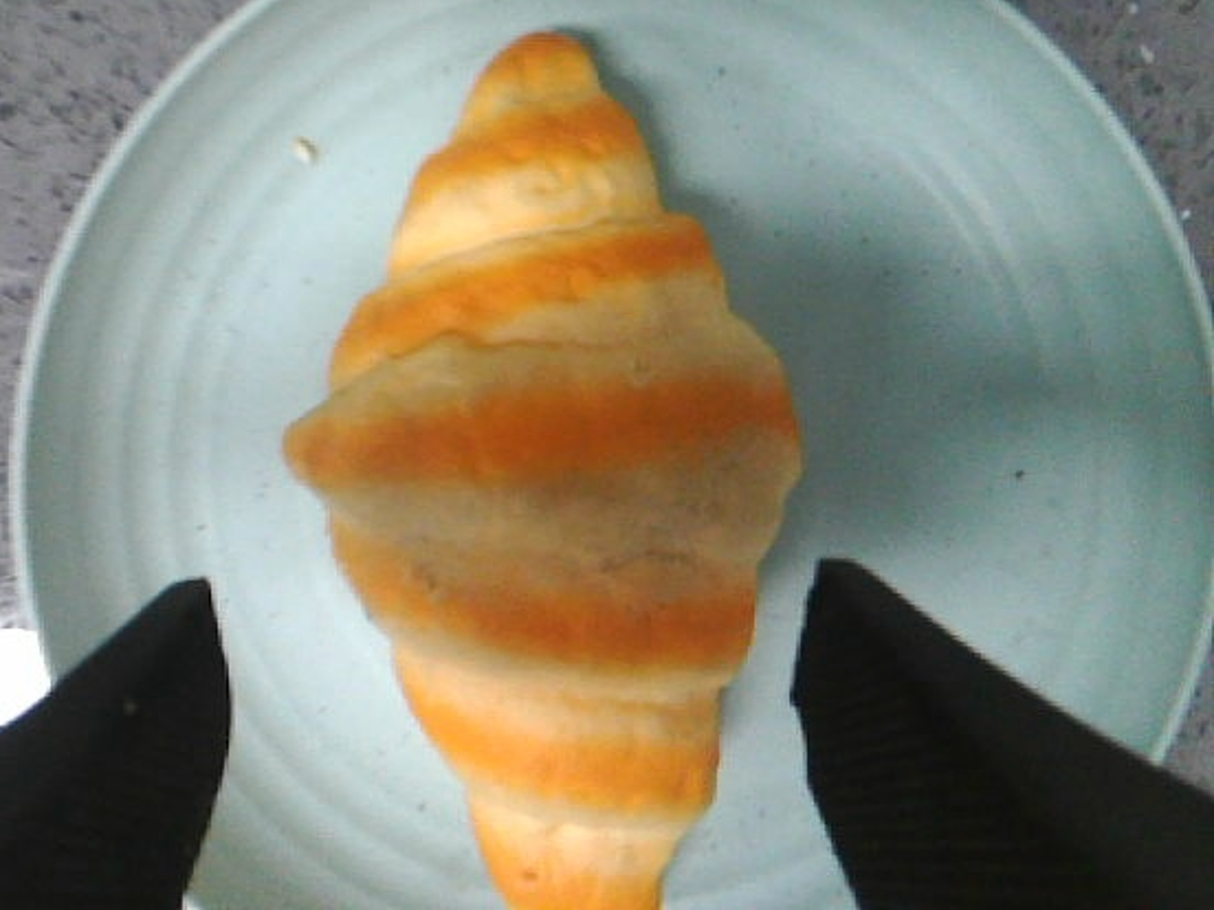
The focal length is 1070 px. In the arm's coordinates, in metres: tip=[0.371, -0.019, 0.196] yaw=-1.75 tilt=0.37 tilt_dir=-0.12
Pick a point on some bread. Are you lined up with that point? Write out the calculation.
Bread: pixel (546, 453)
Going straight down, the gripper lands at: (529, 575)
Error right in the picture ≈ 0.003 m
Error up in the picture ≈ 0.019 m
Picture right, in the arm's axes = (cos(yaw), sin(yaw)) = (cos(-1.75), sin(-1.75)) = (-0.178, -0.984)
Picture up, in the arm's axes = (-sin(yaw), cos(yaw)) = (0.984, -0.178)
Move = error right * picture right + error up * picture up = 0.003 * (-0.178, -0.984) + 0.019 * (0.984, -0.178) = (0.018, -0.006) m
Goal = tip + move = (0.371, -0.019) + (0.018, -0.006) = (0.389, -0.025) m
Length of the move = sqrt(0.018^2 + (-0.006)^2) = 0.019 m
Lined up (within 0.02 m)? 0.019 < 0.02, so yes
